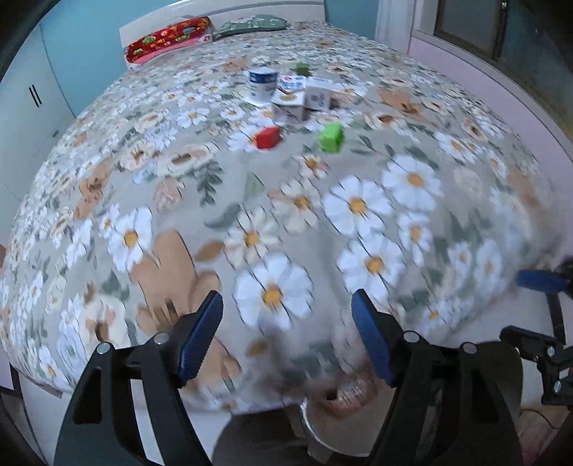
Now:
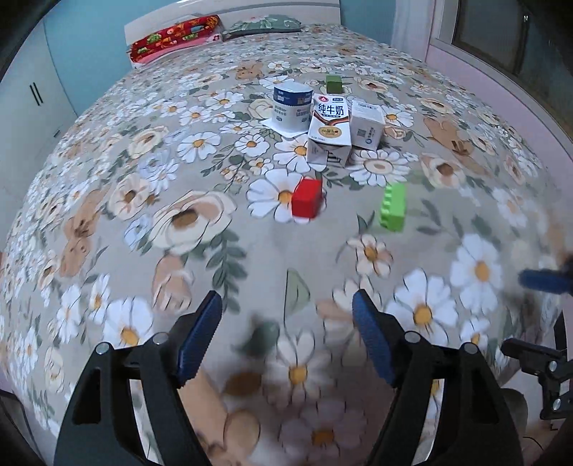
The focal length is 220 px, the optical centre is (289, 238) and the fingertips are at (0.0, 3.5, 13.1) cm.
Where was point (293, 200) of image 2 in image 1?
[257, 139]
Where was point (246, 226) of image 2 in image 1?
[223, 156]
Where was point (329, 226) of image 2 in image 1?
[281, 151]
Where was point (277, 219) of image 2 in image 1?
[245, 151]
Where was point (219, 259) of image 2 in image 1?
[203, 174]
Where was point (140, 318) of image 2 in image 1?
[142, 220]
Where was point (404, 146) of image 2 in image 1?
[353, 107]
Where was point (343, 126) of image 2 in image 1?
[299, 94]
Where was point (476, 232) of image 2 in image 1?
[409, 155]
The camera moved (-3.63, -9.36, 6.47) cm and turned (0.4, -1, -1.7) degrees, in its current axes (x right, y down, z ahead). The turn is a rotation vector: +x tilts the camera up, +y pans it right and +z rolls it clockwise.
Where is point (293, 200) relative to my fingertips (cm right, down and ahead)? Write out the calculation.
In image 1: (257, 139)
Lens distortion: too large to triangulate
Estimated depth ≈ 19.2 cm
Right of the camera = (x - centre x) * depth / focal length = (293 - 289) * 19.2 / 220 = 0.3 cm
Down from the camera = (y - centre y) * depth / focal length = (200 - 238) * 19.2 / 220 = -3.3 cm
From the fingertips = (right, down, depth) - fingertips = (0.3, -3.3, 19.2) - (0.0, 3.5, 13.1) = (0.3, -6.8, 6.1) cm
Between the fingers? no
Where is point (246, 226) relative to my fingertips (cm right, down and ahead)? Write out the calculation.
In image 1: (223, 156)
Lens distortion: too large to triangulate
Estimated depth ≈ 19.5 cm
Right of the camera = (x - centre x) * depth / focal length = (246 - 289) * 19.5 / 220 = -3.8 cm
Down from the camera = (y - centre y) * depth / focal length = (226 - 238) * 19.5 / 220 = -1.1 cm
From the fingertips = (right, down, depth) - fingertips = (-3.8, -1.1, 19.5) - (0.0, 3.5, 13.1) = (-3.8, -4.6, 6.4) cm
Between the fingers? no
